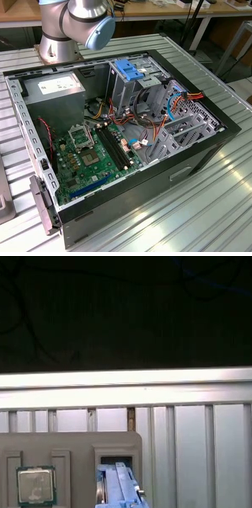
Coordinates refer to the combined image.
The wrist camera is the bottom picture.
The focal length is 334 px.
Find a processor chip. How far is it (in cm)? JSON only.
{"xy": [35, 486], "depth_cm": 31.4}
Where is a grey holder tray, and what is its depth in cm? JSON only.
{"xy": [77, 446], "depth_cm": 32.5}
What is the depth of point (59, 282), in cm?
116.0
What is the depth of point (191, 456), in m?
0.337
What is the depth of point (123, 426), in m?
0.335
